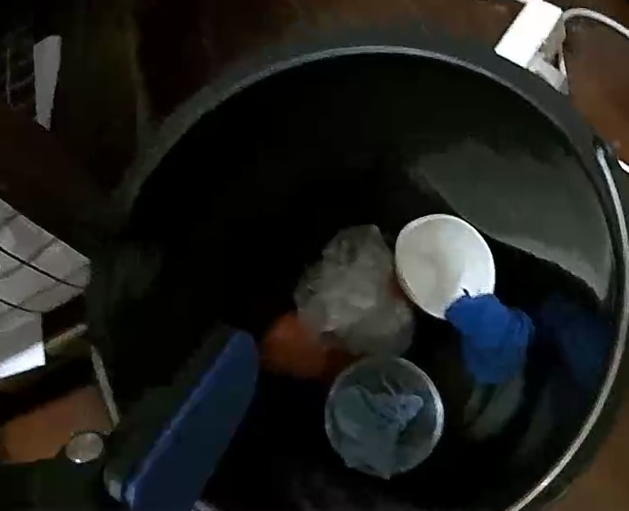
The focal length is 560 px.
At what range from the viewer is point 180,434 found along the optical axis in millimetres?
90

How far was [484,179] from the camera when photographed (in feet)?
1.05

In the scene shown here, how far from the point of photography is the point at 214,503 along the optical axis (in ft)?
0.67

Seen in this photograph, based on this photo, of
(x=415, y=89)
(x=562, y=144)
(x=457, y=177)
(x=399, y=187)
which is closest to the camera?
(x=562, y=144)

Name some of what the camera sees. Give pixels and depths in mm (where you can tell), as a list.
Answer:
- blue cloth [496, 339]: 351 mm
- clear cup [385, 415]
- white bowl [444, 264]: 369 mm

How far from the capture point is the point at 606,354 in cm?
17.7

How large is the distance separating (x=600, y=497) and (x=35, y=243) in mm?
417

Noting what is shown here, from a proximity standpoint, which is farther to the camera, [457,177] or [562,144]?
[457,177]

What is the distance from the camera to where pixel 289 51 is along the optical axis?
265 millimetres

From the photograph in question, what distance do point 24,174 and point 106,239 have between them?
0.07 metres

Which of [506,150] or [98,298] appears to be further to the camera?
[506,150]

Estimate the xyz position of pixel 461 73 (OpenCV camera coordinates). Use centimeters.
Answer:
(6.6, -8.4, 24.1)

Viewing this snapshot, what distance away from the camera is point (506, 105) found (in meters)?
0.24

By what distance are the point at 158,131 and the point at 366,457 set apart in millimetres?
245

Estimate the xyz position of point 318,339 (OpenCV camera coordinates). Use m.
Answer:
(0.001, 0.056, 0.377)

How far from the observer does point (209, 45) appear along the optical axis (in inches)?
24.97

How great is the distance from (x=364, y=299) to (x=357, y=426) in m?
0.09

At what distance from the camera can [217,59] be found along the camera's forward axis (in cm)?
62.1
